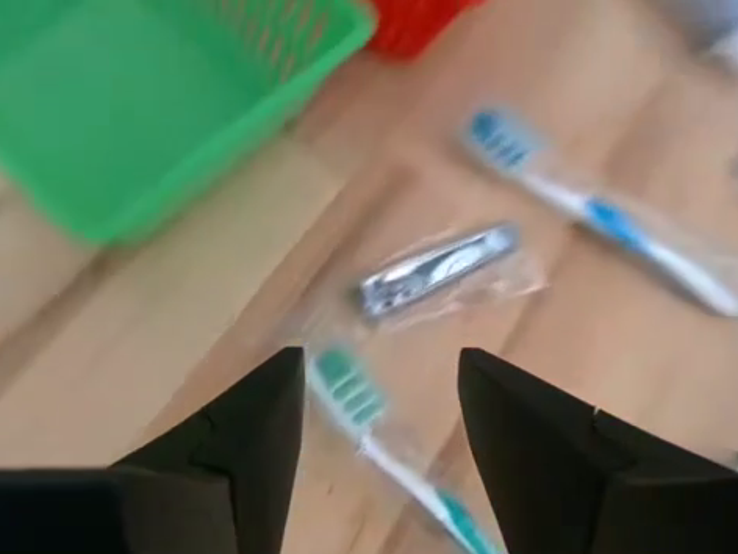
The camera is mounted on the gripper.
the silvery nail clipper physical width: 17mm
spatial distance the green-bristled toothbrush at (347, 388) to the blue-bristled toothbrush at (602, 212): 140mm
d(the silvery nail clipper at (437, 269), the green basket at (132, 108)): 133mm
